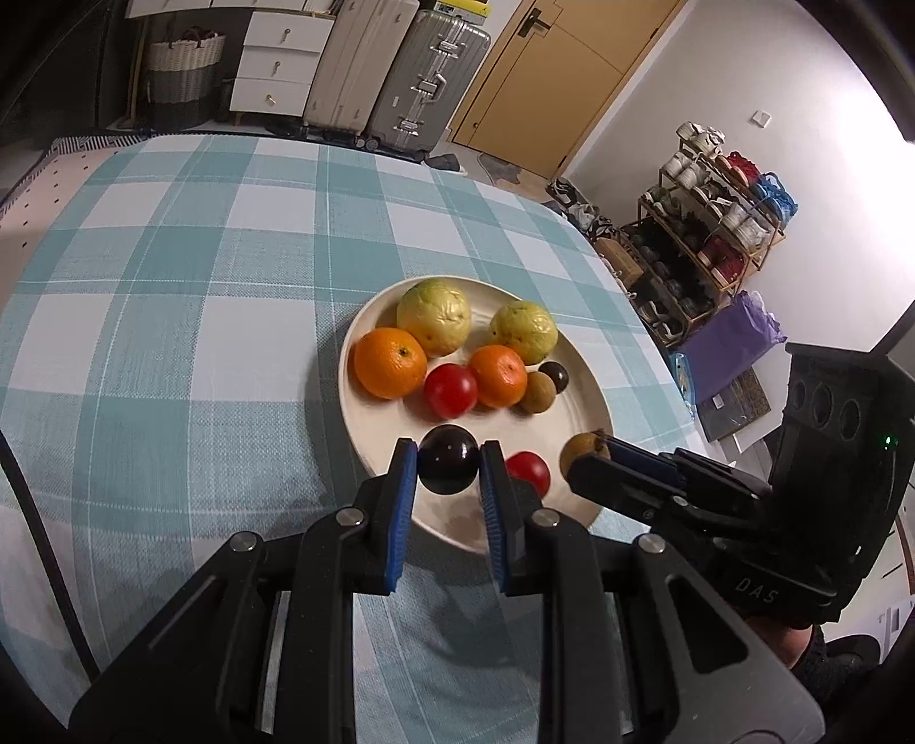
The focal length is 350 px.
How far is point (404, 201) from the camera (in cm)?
34.7
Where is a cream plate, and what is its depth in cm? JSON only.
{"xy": [578, 372], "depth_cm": 26.8}
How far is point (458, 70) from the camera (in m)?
1.13
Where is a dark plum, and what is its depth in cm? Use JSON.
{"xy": [449, 467], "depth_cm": 12.0}
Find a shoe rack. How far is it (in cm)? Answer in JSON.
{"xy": [714, 228], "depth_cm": 122.1}
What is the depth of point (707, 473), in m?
0.14
